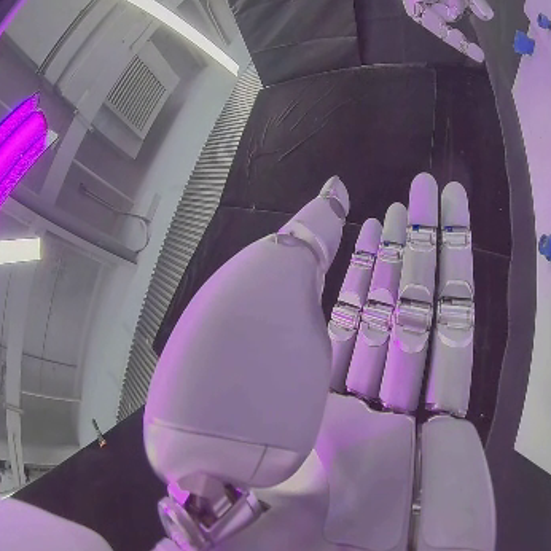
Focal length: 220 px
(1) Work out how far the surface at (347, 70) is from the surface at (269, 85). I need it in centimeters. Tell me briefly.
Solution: Just about 55.4 centimetres.
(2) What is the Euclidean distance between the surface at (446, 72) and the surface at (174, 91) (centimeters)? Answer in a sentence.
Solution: That's roughly 228.1 centimetres.
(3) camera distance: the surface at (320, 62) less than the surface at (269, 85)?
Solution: Yes
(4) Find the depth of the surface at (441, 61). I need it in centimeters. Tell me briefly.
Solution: About 66.0 centimetres from the camera.
